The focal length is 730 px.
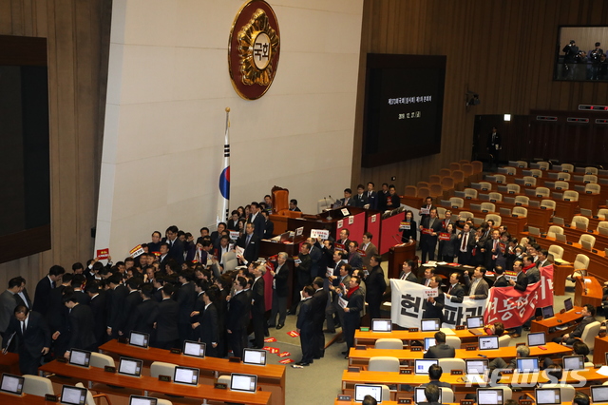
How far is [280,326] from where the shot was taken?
1386cm

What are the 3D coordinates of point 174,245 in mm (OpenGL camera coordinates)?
(-2533, -844, -14320)

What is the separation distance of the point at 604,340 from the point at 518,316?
1.94m

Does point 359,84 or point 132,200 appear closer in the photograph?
point 132,200

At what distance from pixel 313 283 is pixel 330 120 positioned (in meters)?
9.40

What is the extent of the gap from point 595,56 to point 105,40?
63.6 ft

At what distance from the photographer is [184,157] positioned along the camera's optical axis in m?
15.9

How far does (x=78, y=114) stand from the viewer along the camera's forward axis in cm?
1387

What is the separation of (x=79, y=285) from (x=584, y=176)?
18028mm

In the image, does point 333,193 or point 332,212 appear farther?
point 333,193

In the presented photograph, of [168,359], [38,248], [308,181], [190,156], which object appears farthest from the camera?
[308,181]

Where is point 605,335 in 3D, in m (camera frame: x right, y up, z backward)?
(5.03, -2.21, -12.23)

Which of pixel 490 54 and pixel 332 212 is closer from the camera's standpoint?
pixel 332 212

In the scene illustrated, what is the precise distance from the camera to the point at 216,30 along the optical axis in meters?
16.2

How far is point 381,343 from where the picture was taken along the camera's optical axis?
11.0 m

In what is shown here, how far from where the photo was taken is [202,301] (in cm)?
1136

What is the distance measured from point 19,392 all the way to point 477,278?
788 centimetres

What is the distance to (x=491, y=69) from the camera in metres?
27.9

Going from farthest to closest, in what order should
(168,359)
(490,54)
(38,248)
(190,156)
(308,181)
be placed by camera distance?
(490,54) → (308,181) → (190,156) → (38,248) → (168,359)

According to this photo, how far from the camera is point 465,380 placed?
9.73m

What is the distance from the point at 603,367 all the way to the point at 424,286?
128 inches

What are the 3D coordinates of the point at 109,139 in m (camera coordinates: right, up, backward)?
(-3.69, 1.20, -13.91)

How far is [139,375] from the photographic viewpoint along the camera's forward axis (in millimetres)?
9484
